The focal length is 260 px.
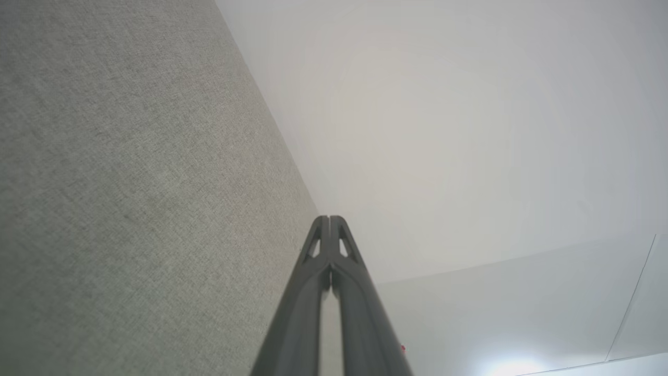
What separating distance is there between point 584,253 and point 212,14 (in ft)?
3.12

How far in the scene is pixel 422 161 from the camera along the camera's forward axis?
0.58m

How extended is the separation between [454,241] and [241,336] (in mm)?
625

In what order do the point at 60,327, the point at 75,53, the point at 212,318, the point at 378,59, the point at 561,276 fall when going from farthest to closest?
the point at 561,276
the point at 378,59
the point at 212,318
the point at 75,53
the point at 60,327

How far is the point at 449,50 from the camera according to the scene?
0.46 metres

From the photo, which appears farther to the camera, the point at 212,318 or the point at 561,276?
the point at 561,276

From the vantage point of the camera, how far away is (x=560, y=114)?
46.9cm

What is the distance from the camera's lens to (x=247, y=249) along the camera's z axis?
0.24 m

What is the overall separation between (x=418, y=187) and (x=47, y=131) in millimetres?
609

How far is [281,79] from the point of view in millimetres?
540

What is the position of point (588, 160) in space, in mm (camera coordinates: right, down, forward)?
(540, -45, 509)

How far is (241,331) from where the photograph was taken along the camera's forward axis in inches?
8.26

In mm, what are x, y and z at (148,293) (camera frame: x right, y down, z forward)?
(-111, 68, 153)

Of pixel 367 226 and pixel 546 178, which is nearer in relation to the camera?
pixel 546 178

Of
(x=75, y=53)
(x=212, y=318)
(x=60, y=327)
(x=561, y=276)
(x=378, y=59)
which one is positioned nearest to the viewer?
(x=60, y=327)

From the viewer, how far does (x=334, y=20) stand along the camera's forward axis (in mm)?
472

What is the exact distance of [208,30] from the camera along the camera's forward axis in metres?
0.30

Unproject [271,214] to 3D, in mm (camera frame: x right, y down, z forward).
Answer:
(-70, 38, 299)

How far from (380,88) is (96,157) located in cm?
48.2

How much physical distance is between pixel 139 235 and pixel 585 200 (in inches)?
32.16

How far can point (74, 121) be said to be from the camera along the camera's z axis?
0.14 metres

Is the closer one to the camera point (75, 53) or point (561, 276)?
point (75, 53)

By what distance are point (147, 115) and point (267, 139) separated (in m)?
0.18
